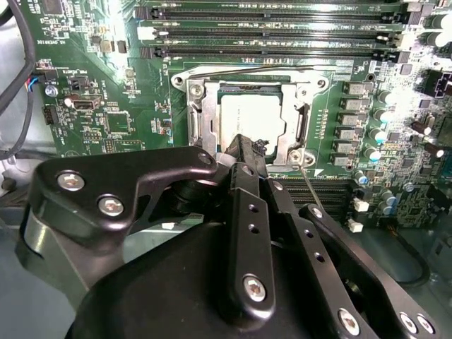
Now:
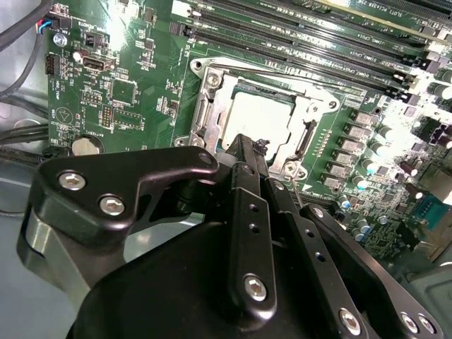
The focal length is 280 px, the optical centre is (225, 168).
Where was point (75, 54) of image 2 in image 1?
[66, 100]
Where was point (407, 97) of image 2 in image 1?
[395, 56]
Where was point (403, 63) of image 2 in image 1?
[383, 22]
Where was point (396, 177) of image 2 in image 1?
[411, 140]
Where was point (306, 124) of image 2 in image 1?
[300, 110]
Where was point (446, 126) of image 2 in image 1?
[450, 74]
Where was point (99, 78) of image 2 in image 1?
[94, 115]
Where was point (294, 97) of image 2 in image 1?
[279, 86]
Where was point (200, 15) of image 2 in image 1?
[167, 33]
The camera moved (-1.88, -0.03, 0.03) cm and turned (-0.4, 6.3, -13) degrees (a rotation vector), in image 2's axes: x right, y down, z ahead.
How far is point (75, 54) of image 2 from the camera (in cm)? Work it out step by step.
In image 1: (66, 100)
Lens distortion: small
Corrected for the turn = (66, 100) rotated by (0.4, -6.3, 13) degrees = (44, 53)
Disparity in x = 44 - 75 = -31 px
Pixels from centre = 44 - 225 = -181 px
Depth = (focal length * move right - pixels from centre * move ahead) / disparity = (280 * (-1.88) - (-181) * 0.03) / (-31) = (-526.4 - (-5.43)) / (-31) = -520.97 / (-31) = 16.8 cm
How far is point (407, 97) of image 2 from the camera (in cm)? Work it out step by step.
In image 1: (395, 56)
Lens distortion: small
Corrected for the turn = (395, 56) rotated by (0.4, -6.3, 13) degrees = (375, 96)
Disparity in x = 375 - 407 = -32 px
Pixels from centre = 375 - 225 = 150 px
Depth = (focal length * move right - pixels from centre * move ahead) / disparity = (280 * (-1.88) - 150 * 0.03) / (-32) = (-526.4 - 4.5) / (-32) = -530.9 / (-32) = 16.6 cm
